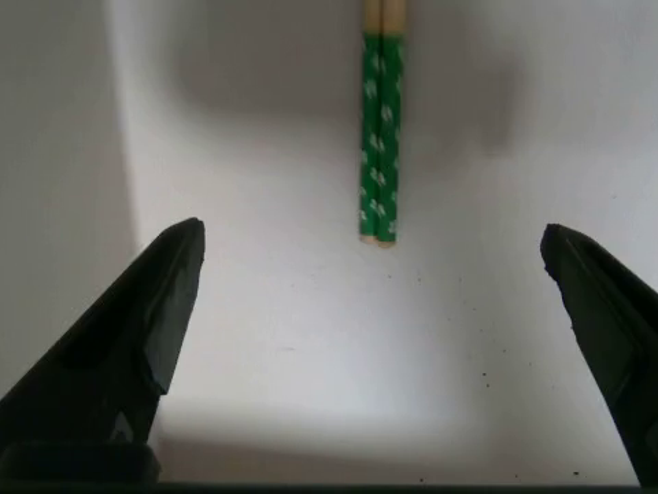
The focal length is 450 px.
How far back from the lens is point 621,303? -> 8.9 centimetres or so.
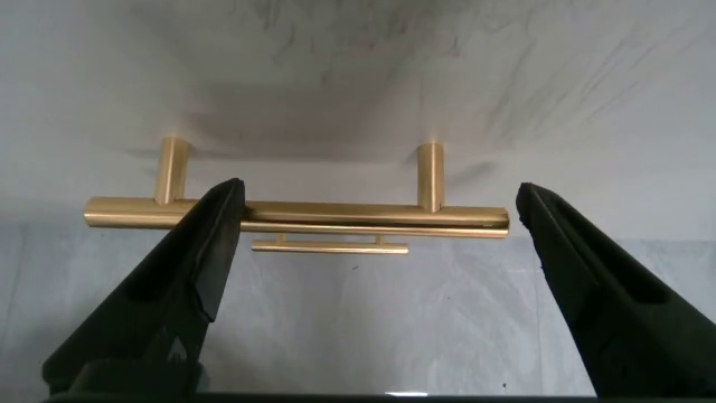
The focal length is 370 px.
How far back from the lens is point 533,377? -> 48.4 centimetres or so.
